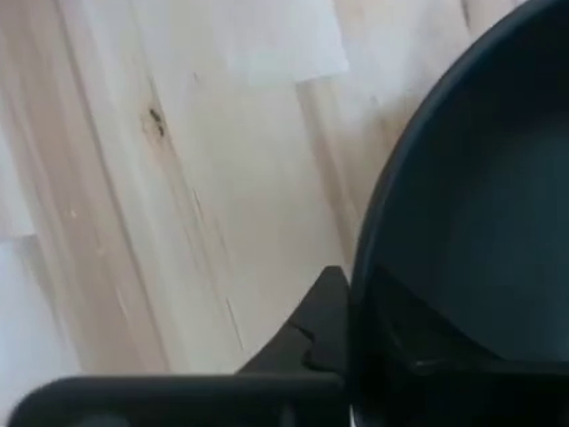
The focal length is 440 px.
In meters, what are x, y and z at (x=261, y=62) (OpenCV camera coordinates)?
(-0.008, -0.053, 0.154)

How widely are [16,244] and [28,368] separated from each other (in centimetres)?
4.9

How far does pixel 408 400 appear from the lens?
0.060 meters

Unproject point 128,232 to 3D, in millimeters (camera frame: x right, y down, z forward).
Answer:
(-58, 7, 165)

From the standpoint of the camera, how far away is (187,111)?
0.518 ft

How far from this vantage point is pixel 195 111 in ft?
0.518

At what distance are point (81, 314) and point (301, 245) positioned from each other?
0.292ft

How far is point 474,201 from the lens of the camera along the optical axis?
4.99 inches

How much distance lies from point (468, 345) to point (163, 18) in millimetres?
145

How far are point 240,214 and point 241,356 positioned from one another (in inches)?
2.15

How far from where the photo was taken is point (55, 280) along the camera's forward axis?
169 millimetres

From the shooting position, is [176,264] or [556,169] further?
[176,264]

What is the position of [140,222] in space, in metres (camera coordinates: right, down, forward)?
(-0.053, 0.003, 0.164)

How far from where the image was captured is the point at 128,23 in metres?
0.155

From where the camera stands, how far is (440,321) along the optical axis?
2.90 inches

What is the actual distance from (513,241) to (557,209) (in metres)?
0.017

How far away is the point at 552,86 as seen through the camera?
115 millimetres

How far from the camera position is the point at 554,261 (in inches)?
5.23

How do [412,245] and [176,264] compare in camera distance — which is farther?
[176,264]

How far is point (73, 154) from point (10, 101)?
30mm
